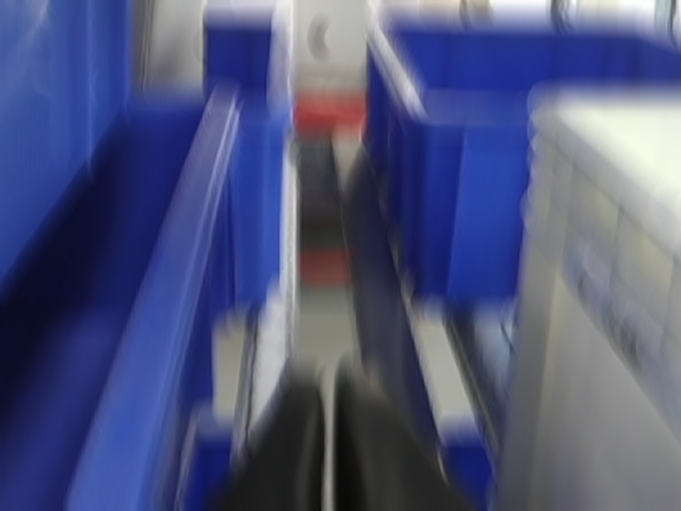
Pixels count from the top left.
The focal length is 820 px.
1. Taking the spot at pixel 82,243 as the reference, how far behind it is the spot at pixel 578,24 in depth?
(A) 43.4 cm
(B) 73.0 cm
A
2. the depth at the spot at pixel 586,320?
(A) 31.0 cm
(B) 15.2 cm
A
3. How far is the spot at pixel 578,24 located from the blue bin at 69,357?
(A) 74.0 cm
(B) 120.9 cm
A
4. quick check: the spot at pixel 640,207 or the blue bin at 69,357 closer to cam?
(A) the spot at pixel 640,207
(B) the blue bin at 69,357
A
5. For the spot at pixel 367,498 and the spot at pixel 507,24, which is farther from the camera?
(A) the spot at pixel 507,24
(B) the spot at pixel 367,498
A
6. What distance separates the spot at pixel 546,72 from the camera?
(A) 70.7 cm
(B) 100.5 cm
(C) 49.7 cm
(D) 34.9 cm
B
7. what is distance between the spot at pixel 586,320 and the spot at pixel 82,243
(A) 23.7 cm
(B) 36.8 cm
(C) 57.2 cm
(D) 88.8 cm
B
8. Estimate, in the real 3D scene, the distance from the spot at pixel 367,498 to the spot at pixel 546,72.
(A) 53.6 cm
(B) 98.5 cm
B
